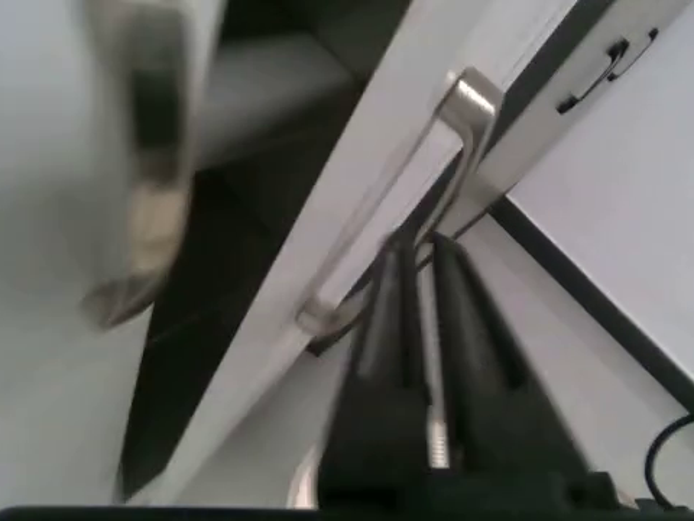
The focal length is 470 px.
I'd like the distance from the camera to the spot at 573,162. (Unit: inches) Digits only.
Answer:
41.9
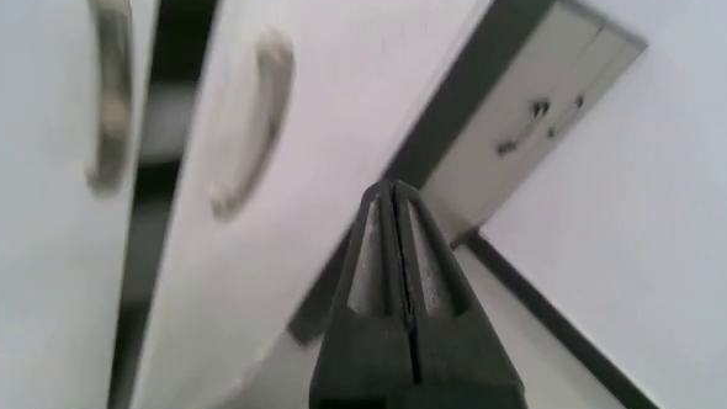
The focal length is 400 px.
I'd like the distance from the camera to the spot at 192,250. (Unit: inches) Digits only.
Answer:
10.0
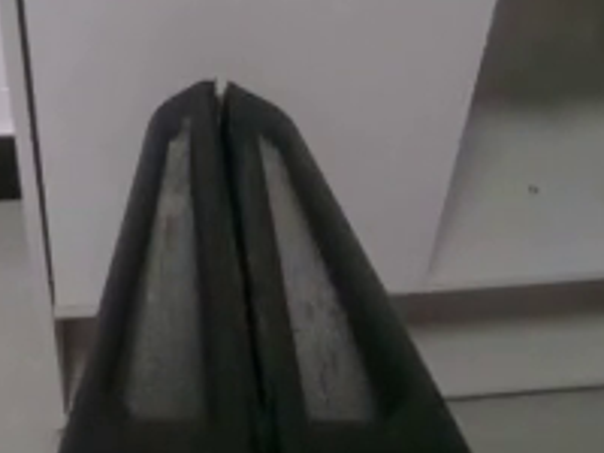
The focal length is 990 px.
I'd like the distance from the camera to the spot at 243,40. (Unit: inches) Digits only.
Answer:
19.9
